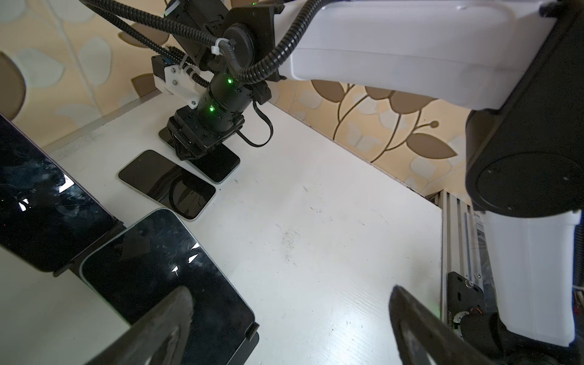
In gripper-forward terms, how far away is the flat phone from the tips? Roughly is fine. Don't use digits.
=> Twenty-five centimetres.
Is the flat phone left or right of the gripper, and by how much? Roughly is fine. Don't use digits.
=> Twenty-one centimetres to the left.
